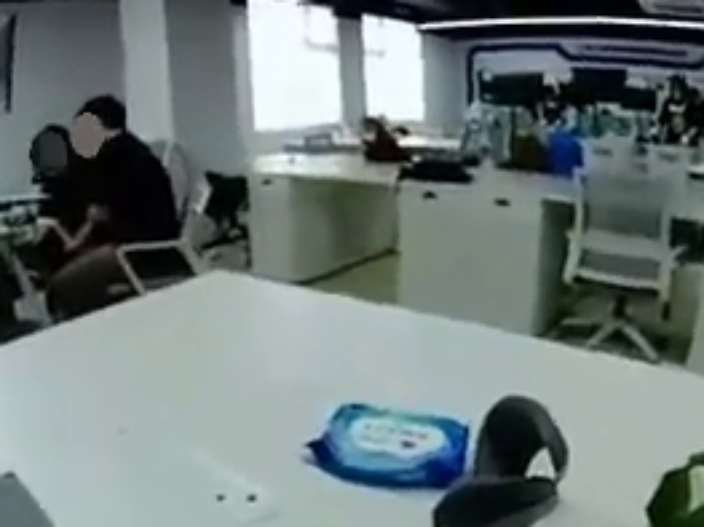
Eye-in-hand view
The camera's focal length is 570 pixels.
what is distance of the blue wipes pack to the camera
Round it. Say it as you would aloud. sixty-three centimetres
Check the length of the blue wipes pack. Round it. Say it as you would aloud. sixteen centimetres
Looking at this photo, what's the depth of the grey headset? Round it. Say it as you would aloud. forty-two centimetres
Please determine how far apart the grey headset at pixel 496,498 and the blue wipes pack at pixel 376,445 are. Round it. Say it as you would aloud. twenty-one centimetres
